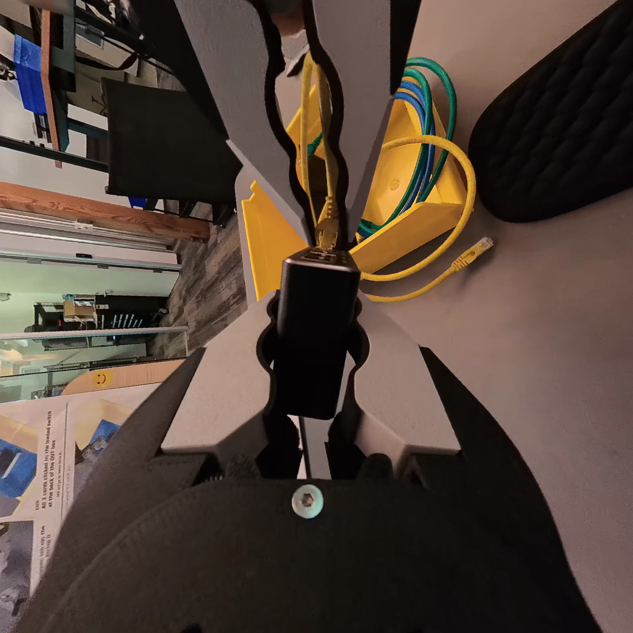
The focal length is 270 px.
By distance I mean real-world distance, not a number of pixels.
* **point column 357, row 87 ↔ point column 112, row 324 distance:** 5.889 m
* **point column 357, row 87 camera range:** 0.098 m
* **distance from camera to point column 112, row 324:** 4.718 m
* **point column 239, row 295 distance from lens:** 2.433 m
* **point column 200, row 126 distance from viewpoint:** 0.899 m
